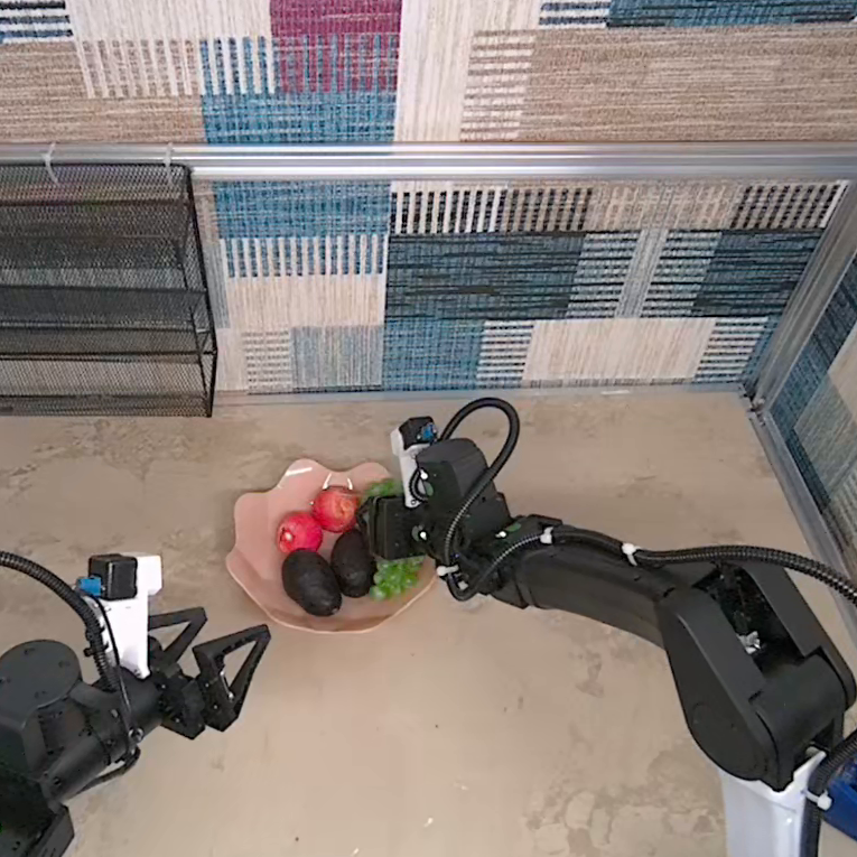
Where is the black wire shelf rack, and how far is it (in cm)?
(28, 290), 112.4 cm
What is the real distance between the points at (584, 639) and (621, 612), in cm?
37.3
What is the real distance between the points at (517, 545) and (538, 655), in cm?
30.0
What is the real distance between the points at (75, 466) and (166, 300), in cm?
25.8
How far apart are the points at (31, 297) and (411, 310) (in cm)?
51.1
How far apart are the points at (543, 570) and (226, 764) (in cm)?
41.5
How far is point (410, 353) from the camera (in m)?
1.23
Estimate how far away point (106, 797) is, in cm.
88.1
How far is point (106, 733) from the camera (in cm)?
61.6
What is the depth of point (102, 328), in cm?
117.2
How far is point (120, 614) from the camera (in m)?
0.64
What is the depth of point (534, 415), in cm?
121.3
